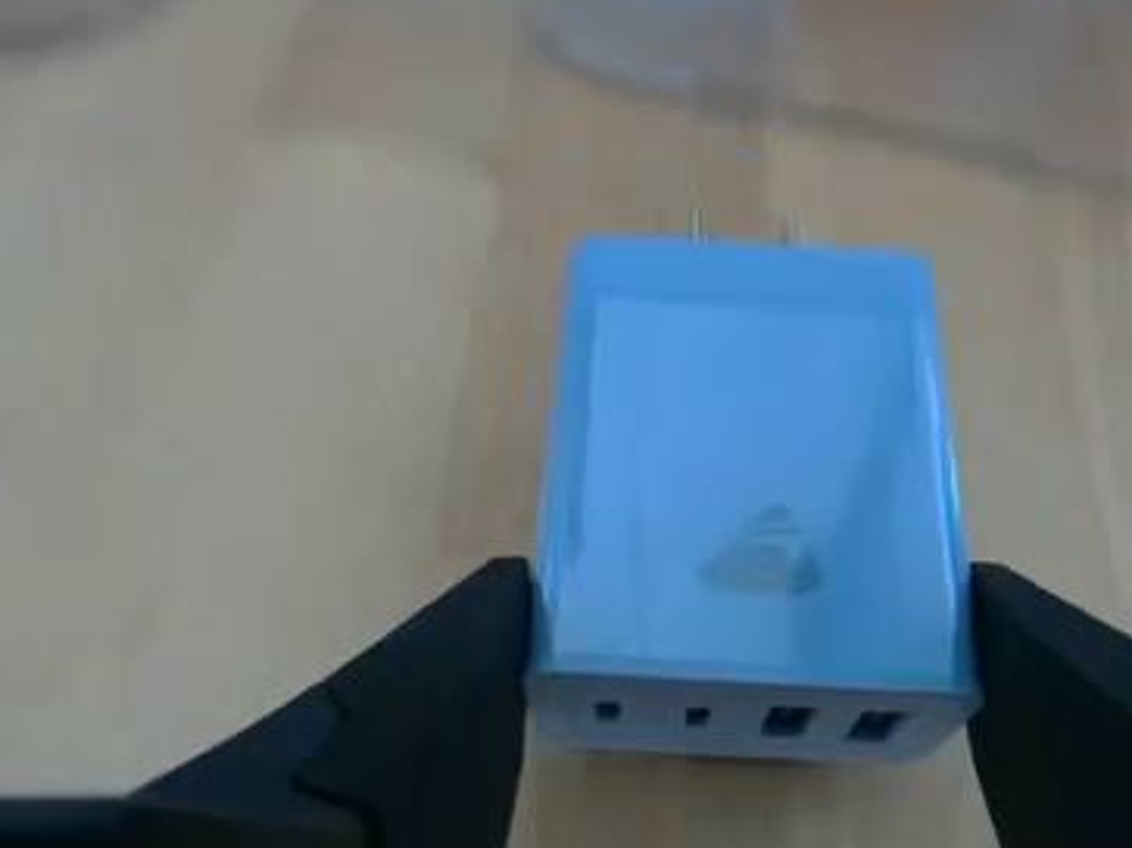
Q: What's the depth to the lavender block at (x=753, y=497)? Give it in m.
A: 0.107 metres
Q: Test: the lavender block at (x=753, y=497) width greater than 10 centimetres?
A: No
